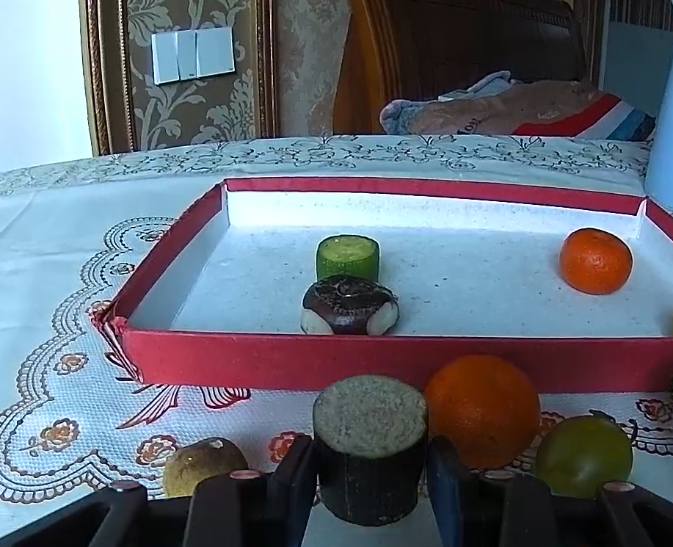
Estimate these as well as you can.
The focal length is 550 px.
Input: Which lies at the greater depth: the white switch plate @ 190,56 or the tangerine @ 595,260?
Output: the white switch plate
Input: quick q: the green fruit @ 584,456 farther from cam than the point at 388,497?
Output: yes
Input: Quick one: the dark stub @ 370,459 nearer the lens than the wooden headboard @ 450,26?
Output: yes
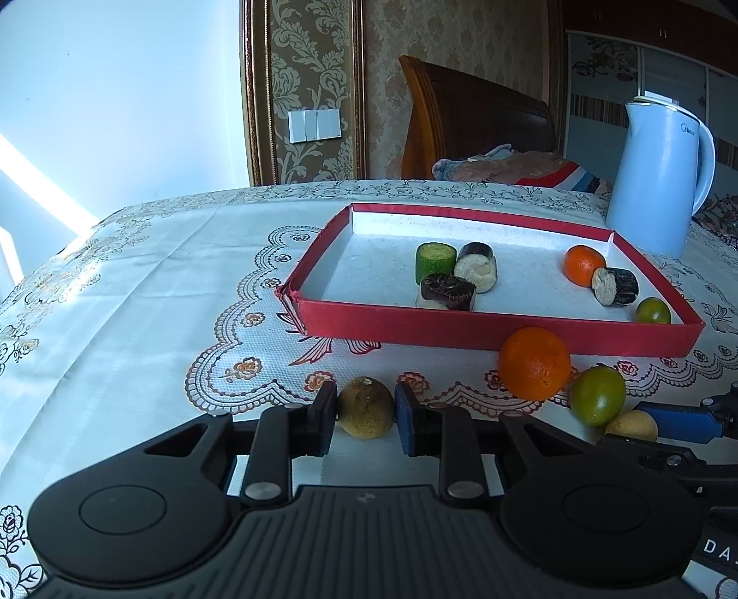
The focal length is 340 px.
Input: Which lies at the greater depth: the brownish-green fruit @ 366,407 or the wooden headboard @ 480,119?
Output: the wooden headboard
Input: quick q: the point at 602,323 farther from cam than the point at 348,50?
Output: no
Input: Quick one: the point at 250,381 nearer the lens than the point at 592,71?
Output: yes
